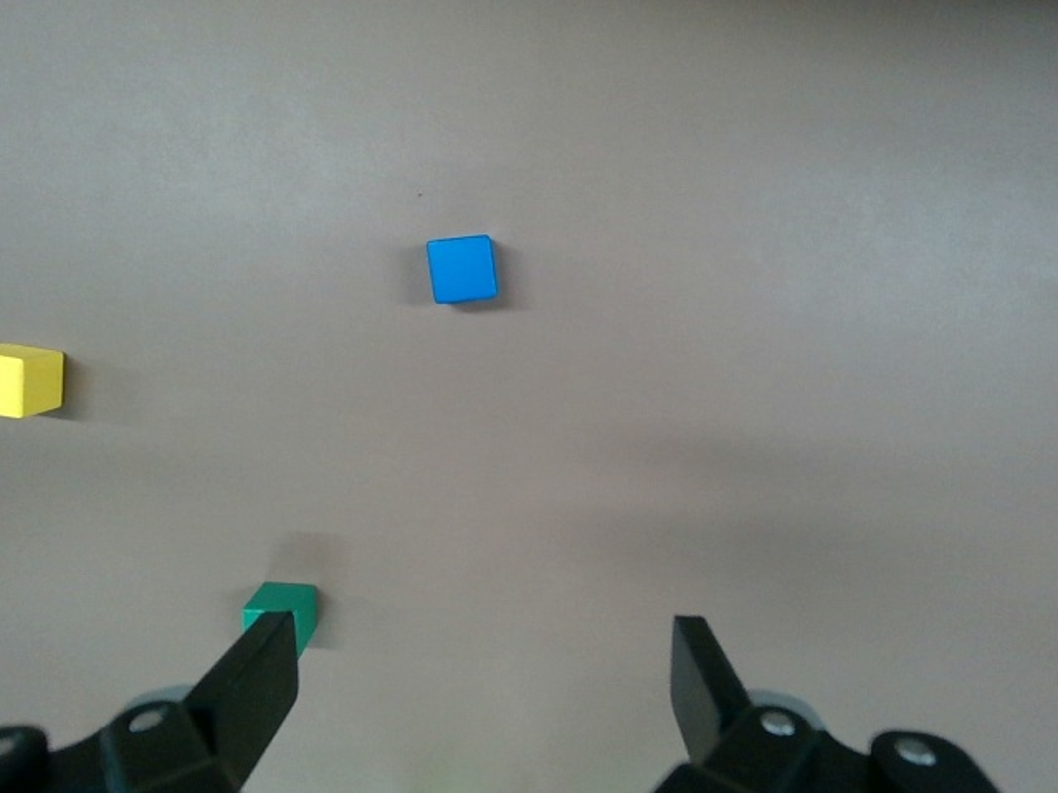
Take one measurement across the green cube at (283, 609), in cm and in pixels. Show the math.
Real span ≈ 6.1 cm
Edges: (253, 595), (314, 624)
Span in the image = sqrt((314 - 253)^2 + (624 - 595)^2) = 68 px
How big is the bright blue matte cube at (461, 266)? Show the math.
Real span ≈ 4.8 cm
Edges: (458, 238), (466, 301)
Span in the image = sqrt((466 - 458)^2 + (301 - 238)^2) = 64 px
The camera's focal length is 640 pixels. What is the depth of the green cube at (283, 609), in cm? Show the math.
Distance from the camera = focal length * real span / span in the image = 640 * 6.1 / 68 = 57.4 cm
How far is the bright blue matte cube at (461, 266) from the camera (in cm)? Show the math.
Distance from the camera = focal length * real span / span in the image = 640 * 4.8 / 64 = 48.0 cm
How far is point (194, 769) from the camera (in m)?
0.095
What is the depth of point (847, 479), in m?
0.600
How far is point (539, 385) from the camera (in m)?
0.573
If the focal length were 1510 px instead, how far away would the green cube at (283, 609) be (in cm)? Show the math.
Distance from the camera = focal length * real span / span in the image = 1510 * 6.1 / 68 = 135.5 cm
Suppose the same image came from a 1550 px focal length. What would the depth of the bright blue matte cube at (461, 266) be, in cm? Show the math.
Distance from the camera = focal length * real span / span in the image = 1550 * 4.8 / 64 = 116.2 cm
